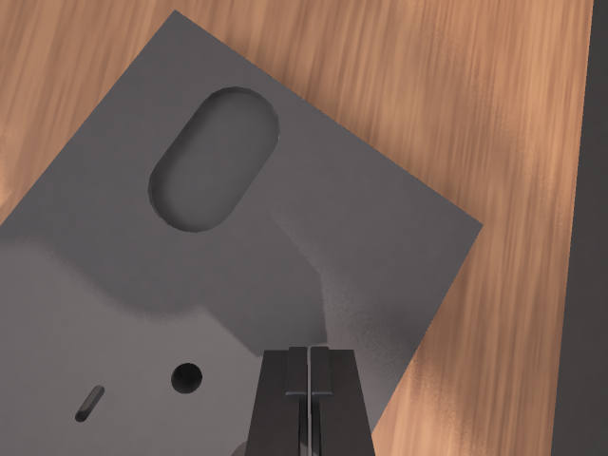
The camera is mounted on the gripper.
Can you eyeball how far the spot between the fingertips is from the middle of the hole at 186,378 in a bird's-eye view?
48 mm
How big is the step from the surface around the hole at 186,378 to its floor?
17 mm
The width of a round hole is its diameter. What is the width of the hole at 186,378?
13 mm
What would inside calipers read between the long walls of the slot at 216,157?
38 mm
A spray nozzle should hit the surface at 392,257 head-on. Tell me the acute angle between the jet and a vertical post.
0°
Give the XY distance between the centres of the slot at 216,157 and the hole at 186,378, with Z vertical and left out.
96 mm
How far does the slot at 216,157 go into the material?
6 mm
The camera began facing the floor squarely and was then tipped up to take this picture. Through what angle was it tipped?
11°
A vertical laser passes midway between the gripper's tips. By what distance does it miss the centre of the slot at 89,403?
86 mm
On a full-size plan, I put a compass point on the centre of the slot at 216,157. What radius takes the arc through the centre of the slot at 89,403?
113 mm
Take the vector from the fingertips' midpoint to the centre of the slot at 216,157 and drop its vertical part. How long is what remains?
97 mm
